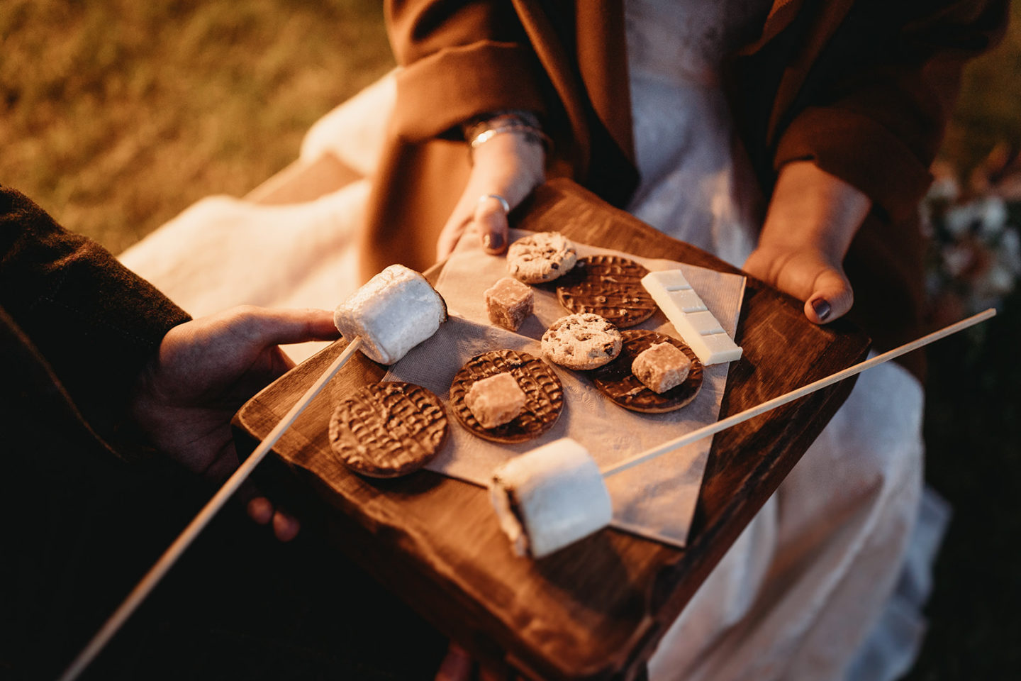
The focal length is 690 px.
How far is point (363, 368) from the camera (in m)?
0.403
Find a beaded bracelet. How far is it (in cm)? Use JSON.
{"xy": [505, 125], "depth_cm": 55.9}
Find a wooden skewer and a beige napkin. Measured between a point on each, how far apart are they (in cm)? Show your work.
Wooden skewer: at (795, 393), depth ~ 38.0 cm
Beige napkin: at (585, 406), depth ~ 38.9 cm
Difference across the image ~ 11.5 cm
Depth difference = 38.9 - 38.0 = 0.9 cm
Total distance = sqrt(difference across the image**2 + depth difference**2) = sqrt(11.5**2 + 0.9**2) = 11.5 cm
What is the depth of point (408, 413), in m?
0.373
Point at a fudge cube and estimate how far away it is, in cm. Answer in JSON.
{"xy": [661, 367], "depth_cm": 37.8}
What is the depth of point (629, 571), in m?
0.329
